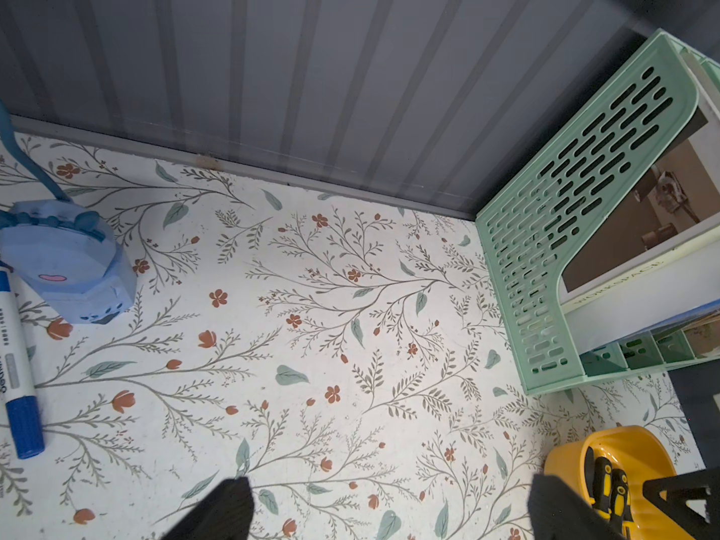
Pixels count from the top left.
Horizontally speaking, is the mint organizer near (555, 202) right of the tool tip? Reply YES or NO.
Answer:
YES
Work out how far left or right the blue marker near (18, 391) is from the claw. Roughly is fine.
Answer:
25 cm left
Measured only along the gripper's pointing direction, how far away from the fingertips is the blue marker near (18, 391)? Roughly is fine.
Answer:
12 cm
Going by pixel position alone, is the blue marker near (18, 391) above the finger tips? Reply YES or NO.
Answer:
YES
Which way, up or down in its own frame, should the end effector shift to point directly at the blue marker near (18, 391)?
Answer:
down
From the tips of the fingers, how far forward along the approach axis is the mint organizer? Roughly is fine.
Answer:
34 cm
